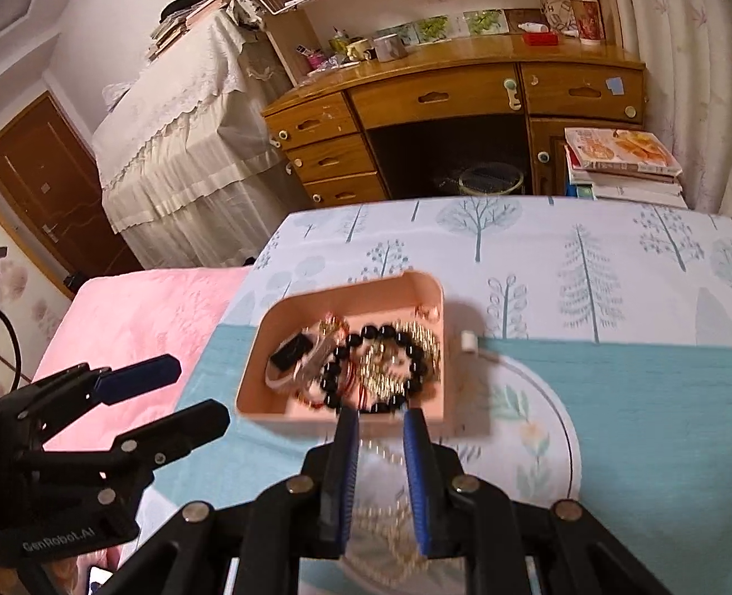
depth at pixel 421,169: 125.8 centimeters.
viewer distance to pixel 122,220: 173.1 centimeters.
camera-to-pixel 531,68 distance: 63.5 centimeters.
